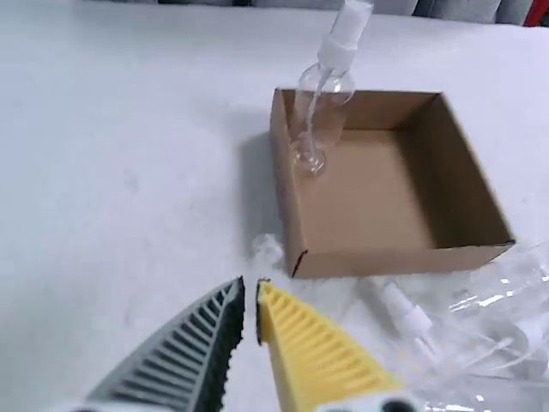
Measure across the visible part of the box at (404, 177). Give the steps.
Physical span ~ 15.7 cm
Endpoints: (277, 185), (483, 173)
Span in the image = sqrt((483 - 277)**2 + (185 - 173)**2) = 206 px
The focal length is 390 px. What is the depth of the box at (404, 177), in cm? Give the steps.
Depth = focal length * physical span / span in the image = 390 * 15.7 / 206 = 29.7 cm
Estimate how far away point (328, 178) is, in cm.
34.2
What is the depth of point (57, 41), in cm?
40.2
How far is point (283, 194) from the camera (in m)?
0.306
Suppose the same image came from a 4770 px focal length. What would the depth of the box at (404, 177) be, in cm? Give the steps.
Depth = focal length * physical span / span in the image = 4770 * 15.7 / 206 = 363.5 cm
